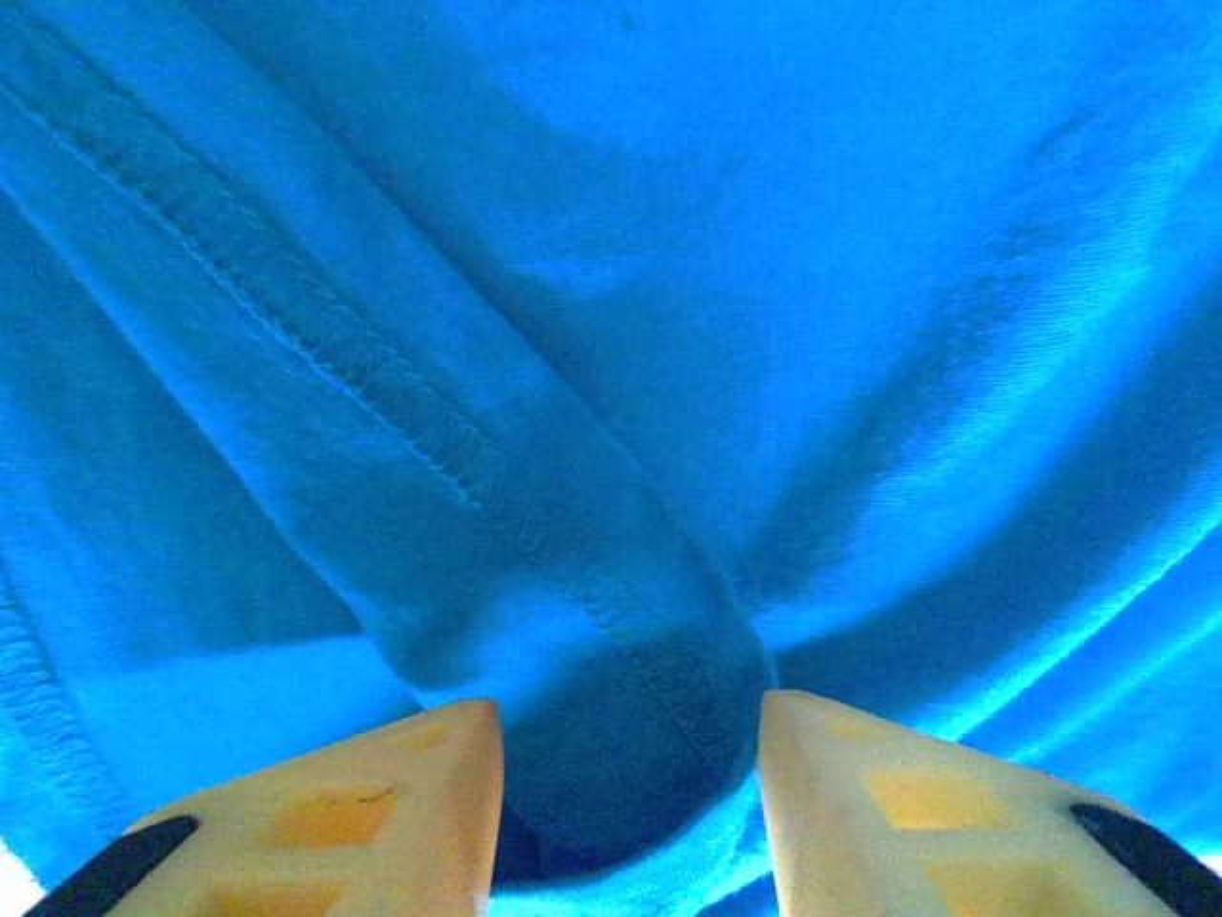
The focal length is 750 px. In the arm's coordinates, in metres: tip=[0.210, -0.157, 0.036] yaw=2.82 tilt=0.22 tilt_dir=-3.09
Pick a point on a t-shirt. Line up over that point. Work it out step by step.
T-shirt: pixel (631, 726)
Spot straight below the gripper: (617, 685)
Gap right in the image ~ 0.003 m
Gap up in the image ~ -0.008 m
Image right, in the arm's axes = (cos(yaw), sin(yaw)) = (cos(2.82), sin(2.82)) = (-0.949, 0.316)
Image up, in the arm's axes = (-sin(yaw), cos(yaw)) = (-0.316, -0.949)
Move = gap right * image right + gap up * image up = 0.003 * (-0.949, 0.316) + (-0.008) * (-0.316, -0.949) = (0.000, 0.009) m
New position = tip + move = (0.210, -0.157) + (0.000, 0.009) = (0.210, -0.148) m
Distance to move = sqrt(0.000**2 + 0.009**2) = 0.009 m
Lined up to begin with (within 0.02 m)? 0.009 < 0.02, so yes
